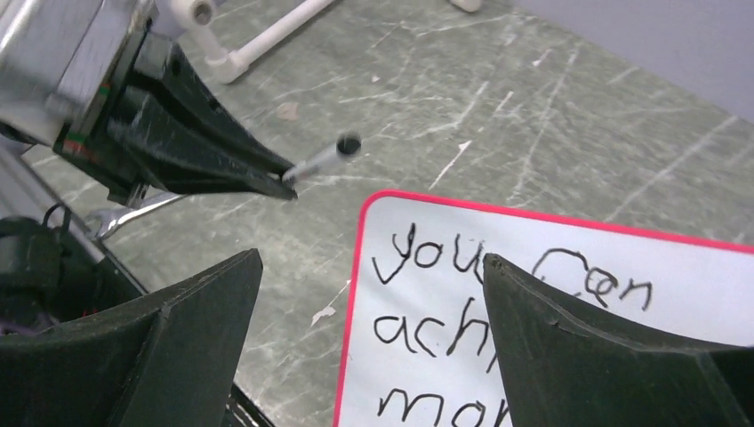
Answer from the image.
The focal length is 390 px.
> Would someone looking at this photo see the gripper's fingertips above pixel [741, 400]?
Yes
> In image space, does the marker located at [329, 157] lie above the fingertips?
Yes
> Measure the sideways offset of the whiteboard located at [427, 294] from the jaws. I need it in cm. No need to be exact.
Right 4 cm
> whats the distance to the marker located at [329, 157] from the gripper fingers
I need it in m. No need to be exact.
0.06 m
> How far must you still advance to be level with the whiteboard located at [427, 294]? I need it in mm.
81 mm
